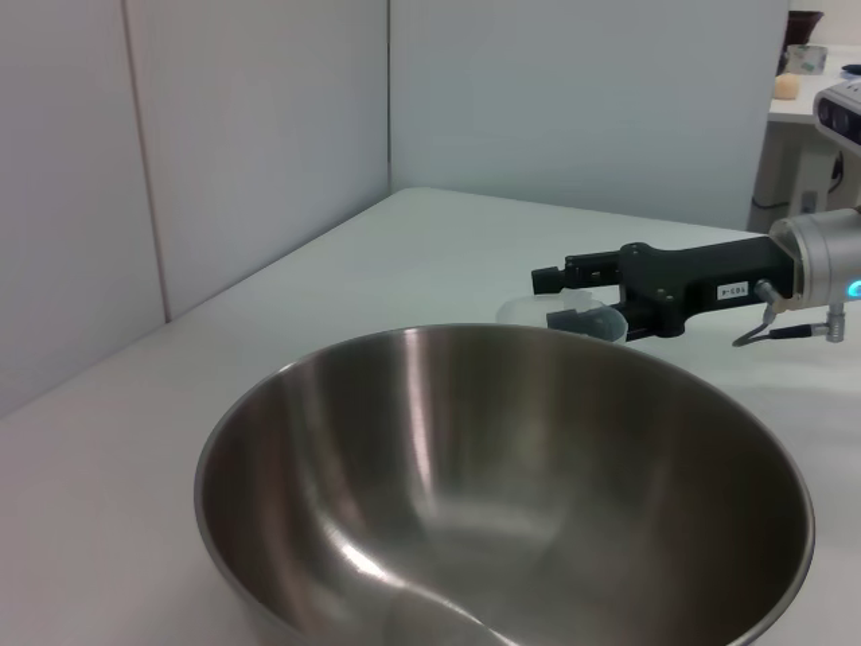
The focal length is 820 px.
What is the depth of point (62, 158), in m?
0.491
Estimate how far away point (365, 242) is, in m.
0.765
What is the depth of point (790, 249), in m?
0.476
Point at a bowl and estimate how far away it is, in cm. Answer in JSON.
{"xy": [405, 446], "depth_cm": 40.6}
